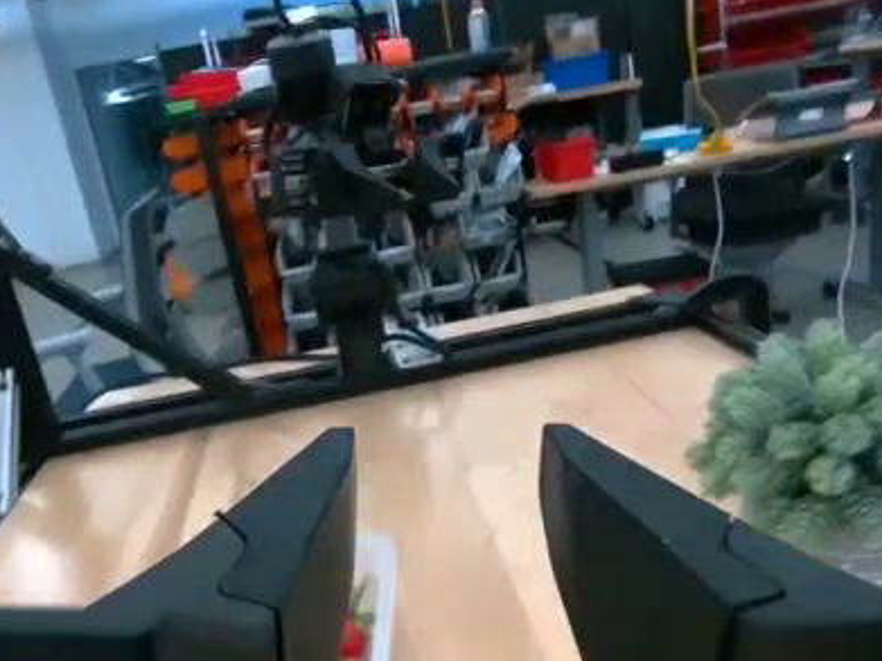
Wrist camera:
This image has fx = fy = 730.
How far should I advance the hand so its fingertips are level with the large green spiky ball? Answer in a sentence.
The approach-axis offset between the TCP and the large green spiky ball is 0.197m.
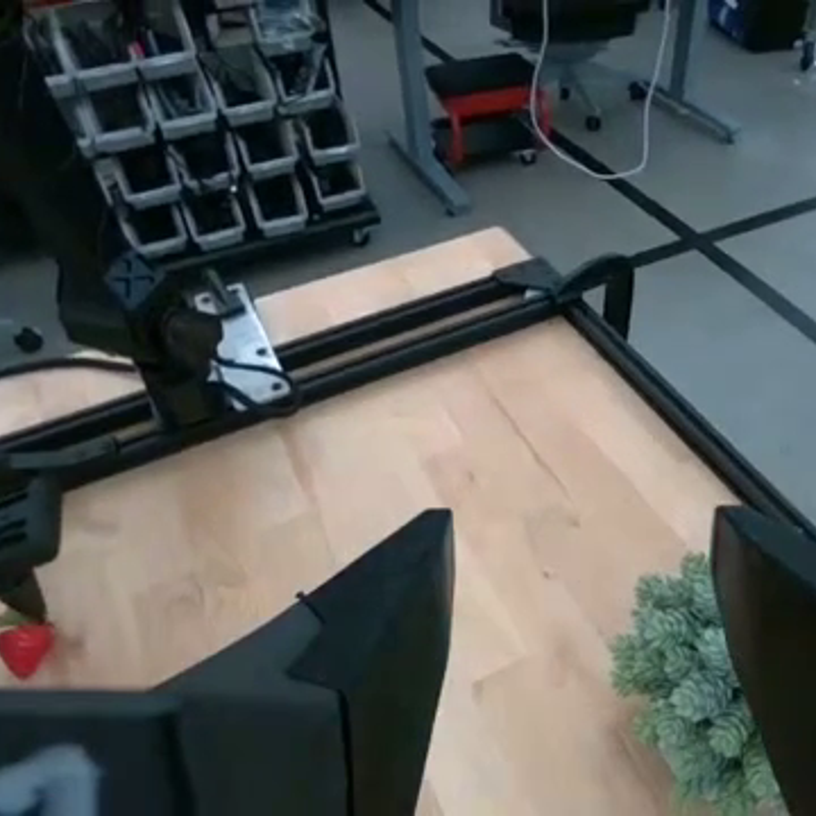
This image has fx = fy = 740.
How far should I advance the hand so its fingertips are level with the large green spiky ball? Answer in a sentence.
The approach-axis offset between the TCP and the large green spiky ball is 0.209m.
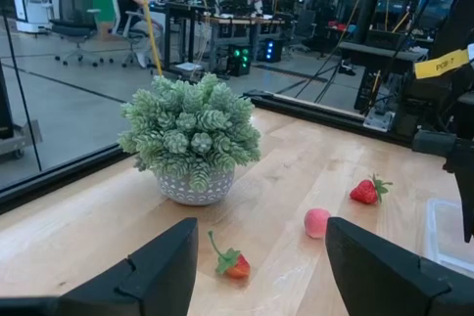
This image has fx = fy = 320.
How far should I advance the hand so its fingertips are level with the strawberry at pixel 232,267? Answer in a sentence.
The approach-axis offset between the TCP and the strawberry at pixel 232,267 is 0.138m.
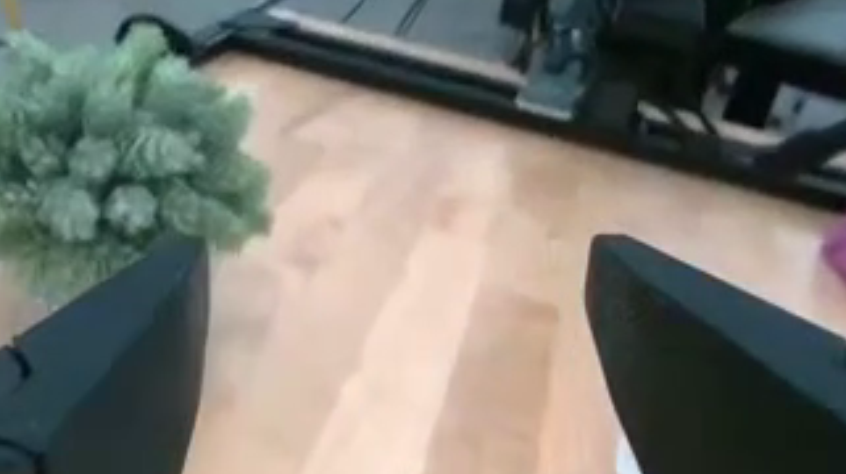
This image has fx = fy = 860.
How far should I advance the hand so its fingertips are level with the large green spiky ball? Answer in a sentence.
The approach-axis offset between the TCP and the large green spiky ball is 0.224m.
